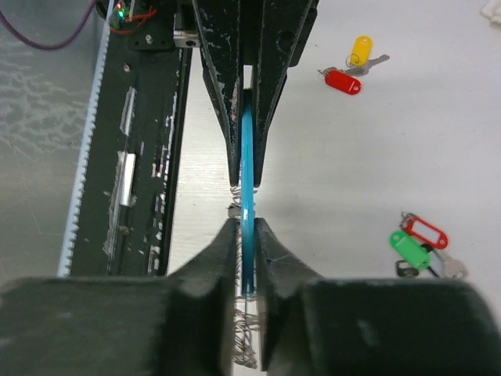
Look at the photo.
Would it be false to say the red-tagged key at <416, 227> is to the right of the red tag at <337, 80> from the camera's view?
no
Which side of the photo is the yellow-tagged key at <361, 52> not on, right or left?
left
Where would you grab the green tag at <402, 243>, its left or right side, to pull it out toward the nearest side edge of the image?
right
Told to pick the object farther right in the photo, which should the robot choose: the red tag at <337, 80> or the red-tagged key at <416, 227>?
the red-tagged key
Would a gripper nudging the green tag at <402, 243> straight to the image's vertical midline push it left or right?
left
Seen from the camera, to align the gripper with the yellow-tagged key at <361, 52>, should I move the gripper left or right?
right
